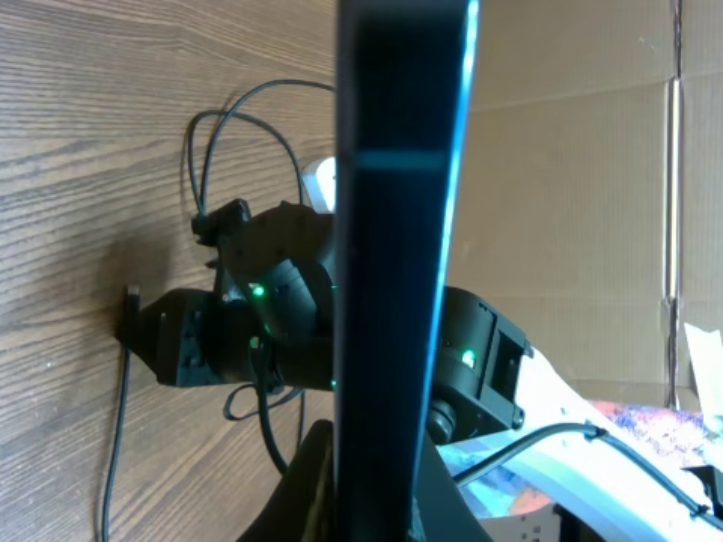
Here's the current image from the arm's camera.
* **farther from camera (point (122, 499) vs point (311, 76)):** Point (311, 76)
* **point (652, 109) camera depth:** 851 mm
* **more distant of point (521, 359) / point (173, 200):** Point (173, 200)
* **point (323, 449) camera range:** 77 mm
* **point (225, 488)–point (323, 449) distance:** 474 mm
